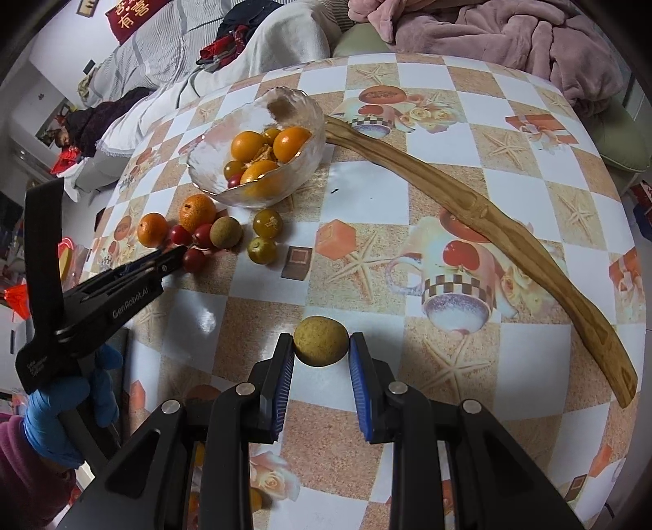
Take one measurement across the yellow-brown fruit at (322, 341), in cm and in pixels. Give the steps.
Actual span ≈ 2.5 cm
Edges: (294, 341), (349, 341)
Span in the image = 349 − 294 = 55 px
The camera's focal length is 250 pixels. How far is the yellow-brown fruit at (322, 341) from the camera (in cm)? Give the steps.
Distance = focal length × actual span / span in the image = 250 × 2.5 / 55 = 11.4 cm
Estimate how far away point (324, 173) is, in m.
0.201
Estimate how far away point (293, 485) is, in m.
0.128
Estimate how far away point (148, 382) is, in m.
0.187
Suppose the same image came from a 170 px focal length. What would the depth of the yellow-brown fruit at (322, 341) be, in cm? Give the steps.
Distance = focal length × actual span / span in the image = 170 × 2.5 / 55 = 7.7 cm
